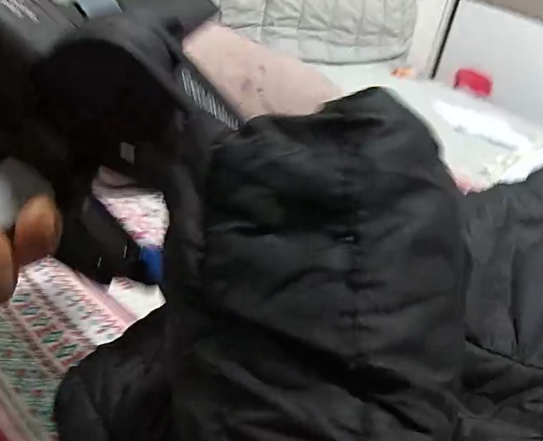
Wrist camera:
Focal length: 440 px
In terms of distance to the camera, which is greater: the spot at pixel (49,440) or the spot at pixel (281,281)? the spot at pixel (49,440)
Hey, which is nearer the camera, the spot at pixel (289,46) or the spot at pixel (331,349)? the spot at pixel (331,349)
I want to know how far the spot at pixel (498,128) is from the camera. 1040 mm
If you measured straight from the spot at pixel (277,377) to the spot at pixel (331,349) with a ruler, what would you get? 11 mm
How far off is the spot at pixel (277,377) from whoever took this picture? 73 mm
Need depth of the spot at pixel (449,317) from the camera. 76 mm
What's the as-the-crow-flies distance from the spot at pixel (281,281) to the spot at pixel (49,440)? 178 mm
